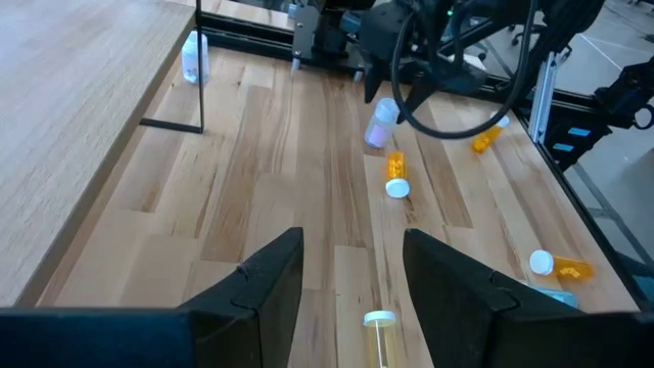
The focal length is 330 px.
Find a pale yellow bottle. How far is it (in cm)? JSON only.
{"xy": [380, 321], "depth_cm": 27.6}
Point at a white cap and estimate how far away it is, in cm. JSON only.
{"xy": [399, 188], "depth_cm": 39.1}
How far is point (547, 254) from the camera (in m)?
0.360
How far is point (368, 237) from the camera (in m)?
0.354
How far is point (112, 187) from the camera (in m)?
0.324
